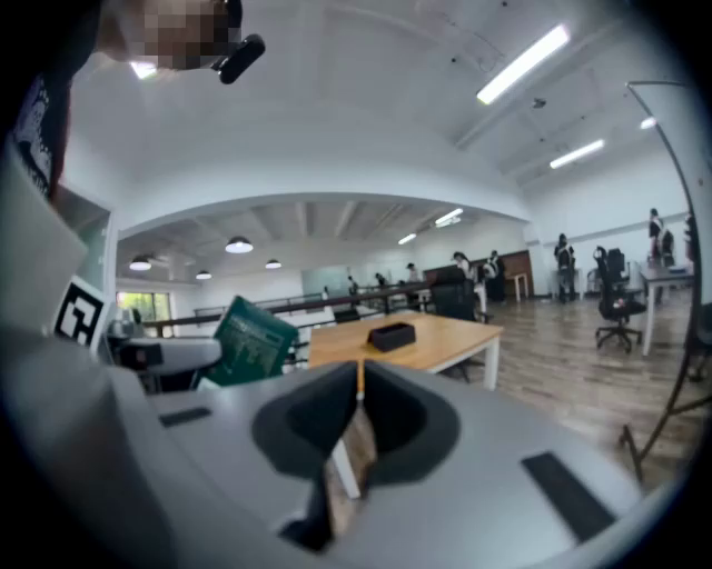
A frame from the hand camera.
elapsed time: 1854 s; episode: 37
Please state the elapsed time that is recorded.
1854 s

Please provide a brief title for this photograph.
Gripper View of a Busy Workspace

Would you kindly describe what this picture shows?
The picture shows a wide-angle view past a gripper's dark jaws into a bright, white-walled room with a wooden table, a green object, office chairs and several people in the background.

Looking at this photo, what's the depth of the point located at (255,343)?
About 0.16 m.

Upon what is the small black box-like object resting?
The small black box-like object is resting on the wooden table.

